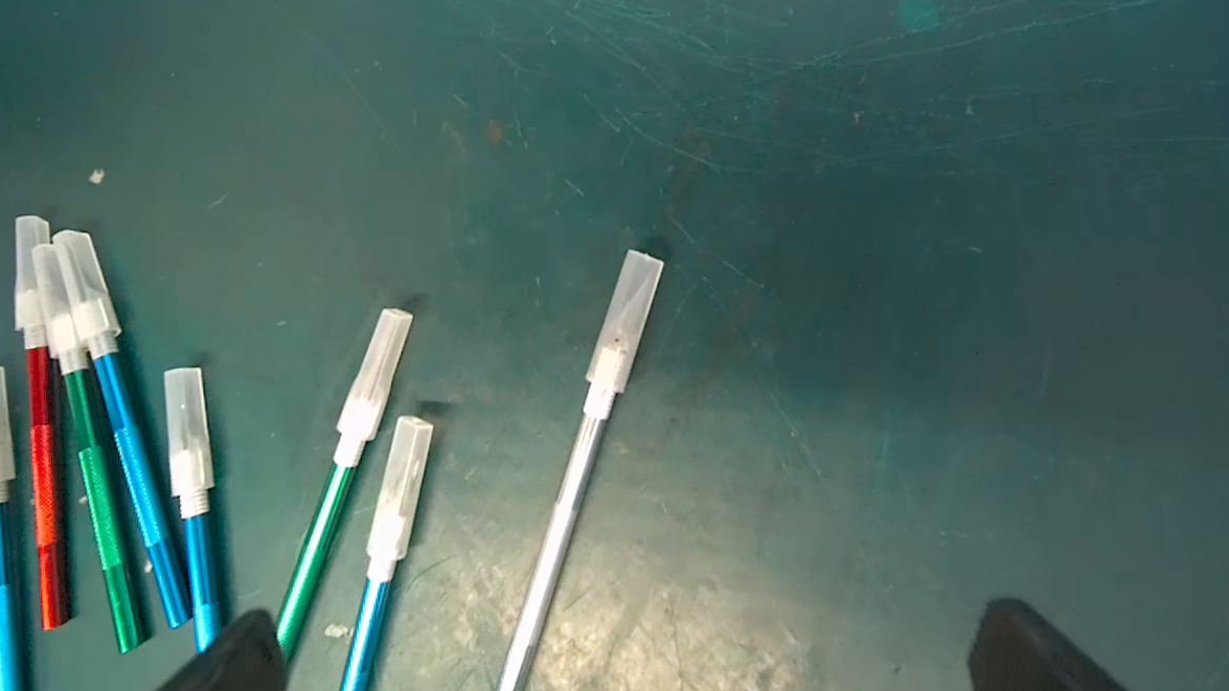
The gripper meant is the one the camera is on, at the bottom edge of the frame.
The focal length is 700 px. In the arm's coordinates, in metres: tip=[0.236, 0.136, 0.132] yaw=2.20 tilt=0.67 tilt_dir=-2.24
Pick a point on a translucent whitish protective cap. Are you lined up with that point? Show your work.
Translucent whitish protective cap: at (414, 433)
Going straight down, the gripper lands at: (702, 514)
Offset right in the image ~ -0.093 m
Offset up in the image ~ 0.020 m
Image right, in the arm's axes = (cos(yaw), sin(yaw)) = (cos(2.20), sin(2.20)) = (-0.589, 0.808)
Image up, in the arm's axes = (-sin(yaw), cos(yaw)) = (-0.808, -0.589)
Move = offset right * image right + offset up * image up = -0.093 * (-0.589, 0.808) + 0.020 * (-0.808, -0.589) = (0.039, -0.087) m
Target = tip + move = (0.236, 0.136) + (0.039, -0.087) = (0.275, 0.049) m
Length of the move = sqrt(0.039**2 + (-0.087)**2) = 0.095 m
Lined up (within 0.02 m)? 0.095 >= 0.02, so no
